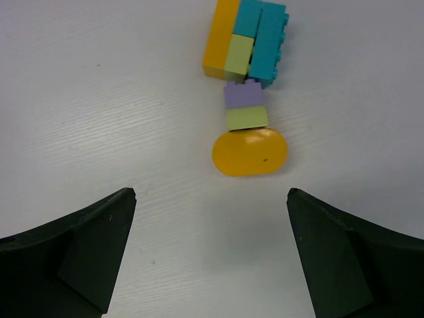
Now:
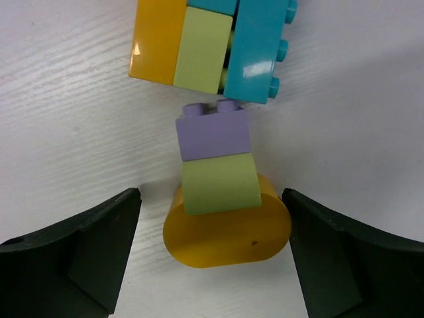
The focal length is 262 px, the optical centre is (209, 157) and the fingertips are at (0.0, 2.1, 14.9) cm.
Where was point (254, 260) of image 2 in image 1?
[264, 172]
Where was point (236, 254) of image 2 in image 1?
[254, 167]
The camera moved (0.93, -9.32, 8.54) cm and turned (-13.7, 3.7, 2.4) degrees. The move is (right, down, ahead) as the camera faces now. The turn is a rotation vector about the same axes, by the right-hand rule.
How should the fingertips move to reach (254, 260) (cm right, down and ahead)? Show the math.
Same point in image 1: (264, 172)
Lens distortion: small
Corrected for the turn = (264, 172) rotated by (13.7, -3.7, -2.4) degrees = (246, 107)
Disparity in y = 107 - 260 = -153 px
Pixels from centre = 107 - 157 = -50 px
Depth = (focal length * move down - pixels from centre * move ahead) / disparity = (262 * (-9.32) - (-50) * 8.54) / (-153) = (-2441.84 - (-427)) / (-153) = -2014.84 / (-153) = 13.2 cm
Right of the camera = (x - centre x) * depth / focal length = (254 - 209) * 13.2 / 262 = 2.3 cm
Down from the camera = (y - centre y) * depth / focal length = (260 - 157) * 13.2 / 262 = 5.2 cm
From the fingertips = (right, down, depth) - fingertips = (2.3, 5.2, 13.2) - (0.0, 2.1, 14.9) = (2.3, 3.1, -1.7) cm
Would closing now pinch that exact spot? maybe
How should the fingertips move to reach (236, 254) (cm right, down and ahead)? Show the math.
Same point in image 1: (254, 167)
Lens distortion: small
Corrected for the turn = (254, 167) rotated by (13.7, -3.7, -2.4) degrees = (236, 102)
Disparity in y = 102 - 254 = -152 px
Pixels from centre = 102 - 157 = -55 px
Depth = (focal length * move down - pixels from centre * move ahead) / disparity = (262 * (-9.32) - (-55) * 8.54) / (-152) = (-2441.84 - (-469.7)) / (-152) = -1972.14 / (-152) = 13.0 cm
Right of the camera = (x - centre x) * depth / focal length = (236 - 209) * 13.0 / 262 = 1.3 cm
Down from the camera = (y - centre y) * depth / focal length = (254 - 157) * 13.0 / 262 = 4.8 cm
From the fingertips = (right, down, depth) - fingertips = (1.3, 4.8, 13.0) - (0.0, 2.1, 14.9) = (1.3, 2.7, -1.9) cm
Would closing now pinch that exact spot? maybe
